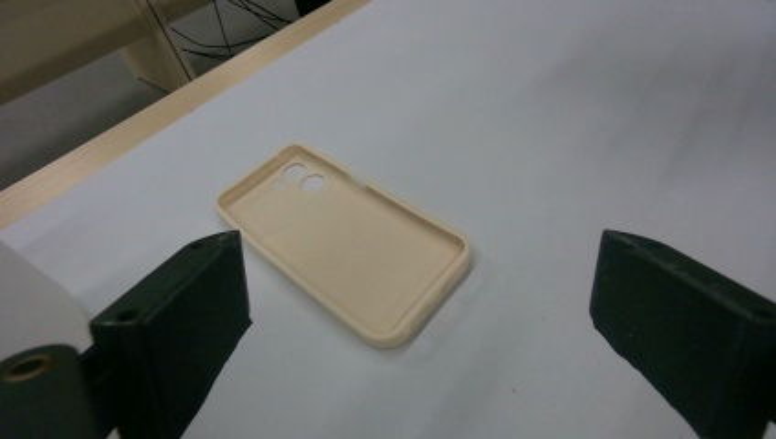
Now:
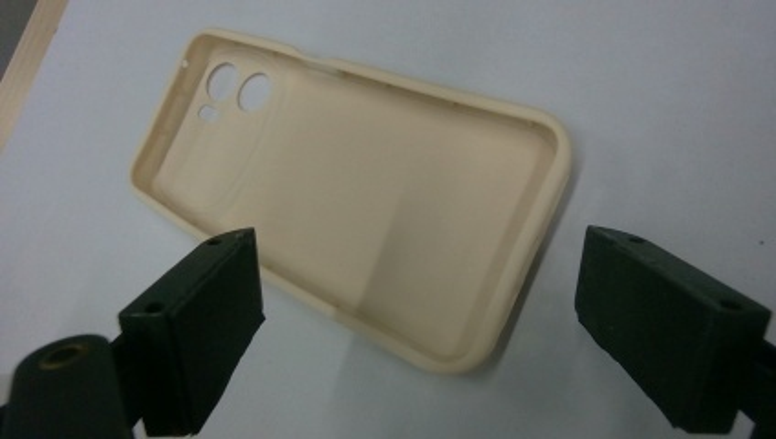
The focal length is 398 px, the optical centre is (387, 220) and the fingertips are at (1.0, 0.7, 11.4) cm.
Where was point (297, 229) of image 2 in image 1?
[312, 255]
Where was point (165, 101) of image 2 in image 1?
[257, 169]
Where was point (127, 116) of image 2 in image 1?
[222, 169]
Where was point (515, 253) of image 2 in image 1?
[430, 296]
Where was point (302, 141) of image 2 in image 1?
[332, 215]
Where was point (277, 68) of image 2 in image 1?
[331, 175]
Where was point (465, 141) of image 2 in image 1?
[421, 239]
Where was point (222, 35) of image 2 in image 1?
[307, 149]
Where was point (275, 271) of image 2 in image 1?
[292, 269]
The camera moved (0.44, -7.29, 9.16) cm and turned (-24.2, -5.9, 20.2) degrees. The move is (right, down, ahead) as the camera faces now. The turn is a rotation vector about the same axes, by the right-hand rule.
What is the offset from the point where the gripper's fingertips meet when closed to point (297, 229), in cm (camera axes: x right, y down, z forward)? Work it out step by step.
Match in image 1: (312, 255)
Lens distortion: small
Without the rotation = (312, 255) rotated by (24.2, 5.9, -20.2) degrees = (338, 104)
Parallax in y = 104 - 229 = -125 px
Pixels from centre = 104 - 220 = -116 px
Depth = (focal length * move down - pixels from centre * move ahead) / parallax = (398 * (-7.29) - (-116) * 9.16) / (-125) = (-2901.42 - (-1062.56)) / (-125) = -1838.86 / (-125) = 14.7 cm
Right of the camera = (x - centre x) * depth / focal length = (297 - 387) * 14.7 / 398 = -3.3 cm
Down from the camera = (y - centre y) * depth / focal length = (229 - 220) * 14.7 / 398 = 0.3 cm
Offset = (right, down, depth) - fingertips = (-3.3, 0.3, 14.7) - (1.0, 0.7, 11.4) = (-4.3, -0.4, 3.3) cm
If I closed now, would that point be between the fingertips? no
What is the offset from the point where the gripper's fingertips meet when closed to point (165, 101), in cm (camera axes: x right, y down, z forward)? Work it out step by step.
Match in image 1: (257, 169)
Lens distortion: small
Without the rotation = (257, 169) rotated by (24.2, 5.9, -20.2) degrees = (245, 35)
Parallax in x = 245 - 165 = 80 px
Pixels from centre = 245 - 387 = -142 px
Depth = (focal length * move right - pixels from centre * move ahead) / parallax = (398 * 0.44 - (-142) * 9.16) / 80 = (175.12 - (-1300.72)) / 80 = 1475.84 / 80 = 18.4 cm
Right of the camera = (x - centre x) * depth / focal length = (165 - 387) * 18.4 / 398 = -10.3 cm
Down from the camera = (y - centre y) * depth / focal length = (101 - 220) * 18.4 / 398 = -5.5 cm
Offset = (right, down, depth) - fingertips = (-10.3, -5.5, 18.4) - (1.0, 0.7, 11.4) = (-11.3, -6.2, 7.0) cm
If I closed now, would that point be between the fingertips? no
